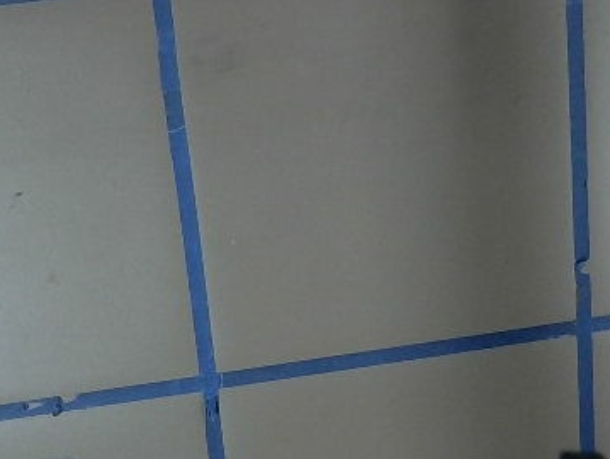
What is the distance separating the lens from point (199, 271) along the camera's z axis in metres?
0.470

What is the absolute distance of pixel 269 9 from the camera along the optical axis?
1.448ft

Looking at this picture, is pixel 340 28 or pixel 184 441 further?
pixel 184 441

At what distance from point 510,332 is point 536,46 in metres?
0.177

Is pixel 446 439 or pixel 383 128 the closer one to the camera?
pixel 383 128

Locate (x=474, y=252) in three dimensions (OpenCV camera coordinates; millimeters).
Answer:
(104, 14, 495)

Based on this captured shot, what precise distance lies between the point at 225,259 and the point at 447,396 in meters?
0.169

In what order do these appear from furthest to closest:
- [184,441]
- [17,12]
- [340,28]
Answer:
1. [184,441]
2. [340,28]
3. [17,12]

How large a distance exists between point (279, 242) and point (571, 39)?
210mm

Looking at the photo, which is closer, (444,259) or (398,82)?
(398,82)

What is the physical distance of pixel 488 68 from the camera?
470 mm

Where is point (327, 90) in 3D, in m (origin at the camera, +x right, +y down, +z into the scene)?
(0.013, -0.080, 0.457)

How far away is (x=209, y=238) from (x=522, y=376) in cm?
22.0

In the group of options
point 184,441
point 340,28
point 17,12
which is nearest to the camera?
point 17,12

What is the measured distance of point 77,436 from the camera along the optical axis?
0.481 meters

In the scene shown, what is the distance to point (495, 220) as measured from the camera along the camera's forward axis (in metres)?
0.493

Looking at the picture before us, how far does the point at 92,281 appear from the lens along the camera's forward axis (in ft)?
1.512

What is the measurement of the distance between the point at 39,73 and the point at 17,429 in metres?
0.214

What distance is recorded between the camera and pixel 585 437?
0.537 metres

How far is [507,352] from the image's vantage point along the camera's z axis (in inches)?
20.24

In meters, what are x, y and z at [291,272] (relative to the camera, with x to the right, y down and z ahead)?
(-0.008, 0.026, 0.479)

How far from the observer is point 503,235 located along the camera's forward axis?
1.626 feet

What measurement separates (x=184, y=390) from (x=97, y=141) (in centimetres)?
16.0
